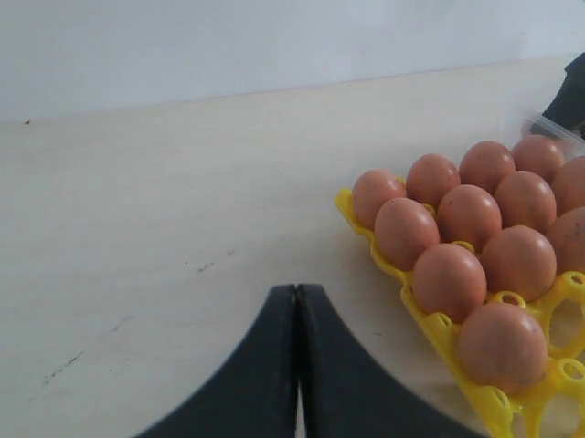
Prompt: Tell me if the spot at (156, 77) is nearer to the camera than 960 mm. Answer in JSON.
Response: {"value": true}

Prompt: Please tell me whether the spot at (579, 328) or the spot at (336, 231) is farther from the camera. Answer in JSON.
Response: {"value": "spot at (336, 231)"}

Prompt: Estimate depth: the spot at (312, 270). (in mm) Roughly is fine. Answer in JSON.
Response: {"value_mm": 360}

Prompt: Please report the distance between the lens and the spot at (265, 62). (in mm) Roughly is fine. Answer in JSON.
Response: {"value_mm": 652}

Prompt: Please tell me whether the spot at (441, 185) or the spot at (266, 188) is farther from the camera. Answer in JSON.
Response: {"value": "spot at (266, 188)"}

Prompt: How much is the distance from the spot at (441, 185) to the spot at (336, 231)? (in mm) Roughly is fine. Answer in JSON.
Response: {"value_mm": 104}

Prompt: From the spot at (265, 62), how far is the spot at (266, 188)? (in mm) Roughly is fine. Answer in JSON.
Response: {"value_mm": 267}

